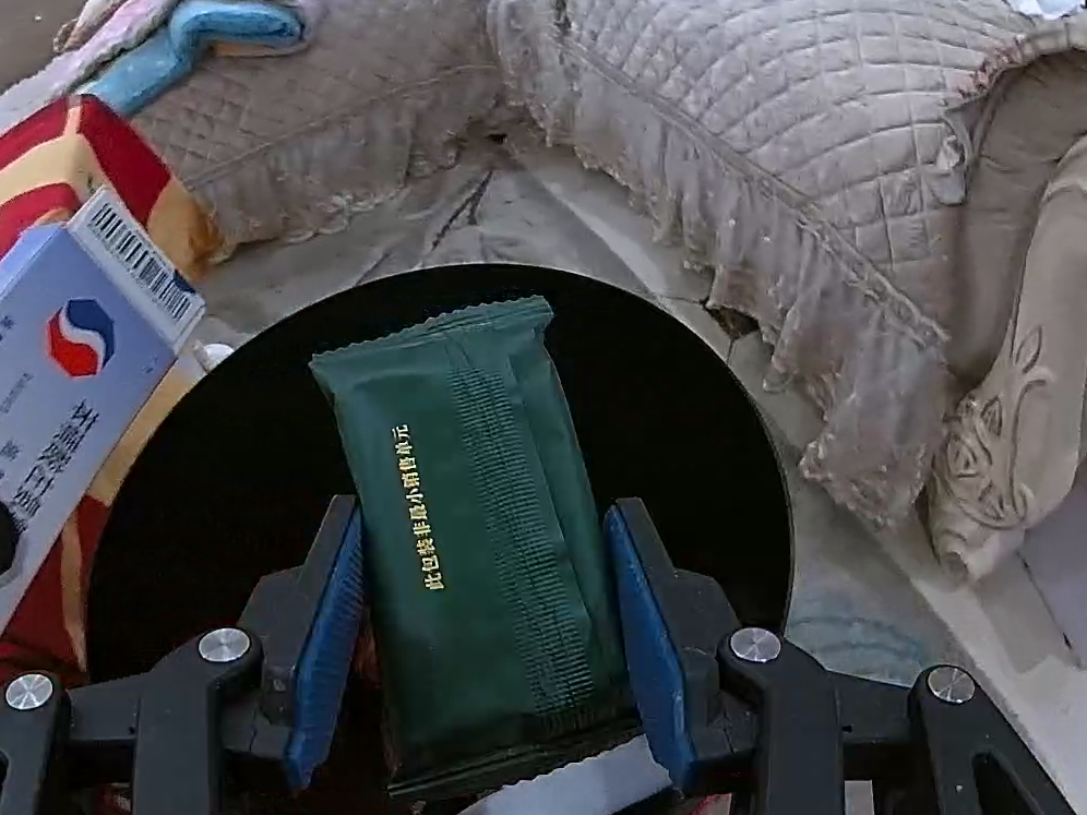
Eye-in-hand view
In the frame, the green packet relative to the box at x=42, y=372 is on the right.
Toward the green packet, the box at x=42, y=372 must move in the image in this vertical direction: down.
